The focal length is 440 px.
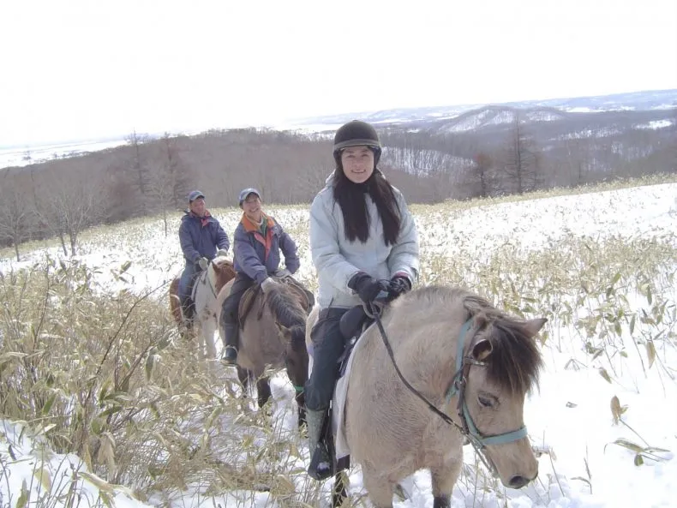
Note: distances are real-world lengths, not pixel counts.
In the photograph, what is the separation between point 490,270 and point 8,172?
2502 inches

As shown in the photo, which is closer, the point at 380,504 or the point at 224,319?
the point at 380,504

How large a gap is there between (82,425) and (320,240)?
6.14 ft

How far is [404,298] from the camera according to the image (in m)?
2.78

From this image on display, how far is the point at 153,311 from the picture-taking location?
5766mm

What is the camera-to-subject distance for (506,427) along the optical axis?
6.77 ft

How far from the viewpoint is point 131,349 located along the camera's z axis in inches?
132

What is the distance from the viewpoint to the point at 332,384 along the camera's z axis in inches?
129

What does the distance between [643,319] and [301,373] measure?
12.1 ft

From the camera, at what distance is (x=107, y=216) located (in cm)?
4694

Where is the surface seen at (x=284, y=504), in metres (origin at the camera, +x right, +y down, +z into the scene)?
(-0.34, 1.61, 2.86)

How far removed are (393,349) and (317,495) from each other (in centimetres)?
118

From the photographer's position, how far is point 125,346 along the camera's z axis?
3436 mm

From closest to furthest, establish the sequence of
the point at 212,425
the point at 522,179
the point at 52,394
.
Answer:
the point at 52,394, the point at 212,425, the point at 522,179

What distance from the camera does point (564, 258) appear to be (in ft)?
29.3

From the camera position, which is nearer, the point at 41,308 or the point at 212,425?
the point at 212,425

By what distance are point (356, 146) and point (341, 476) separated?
229 cm

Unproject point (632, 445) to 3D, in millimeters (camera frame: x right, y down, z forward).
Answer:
(1999, 1303, 3018)

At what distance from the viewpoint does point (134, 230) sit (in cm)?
3003

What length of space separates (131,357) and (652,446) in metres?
4.09

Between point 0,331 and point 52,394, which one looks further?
point 0,331

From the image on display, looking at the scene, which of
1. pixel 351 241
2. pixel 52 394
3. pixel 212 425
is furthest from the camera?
pixel 351 241

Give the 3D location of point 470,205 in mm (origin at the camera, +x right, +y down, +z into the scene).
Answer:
(7932, -2945, 26797)
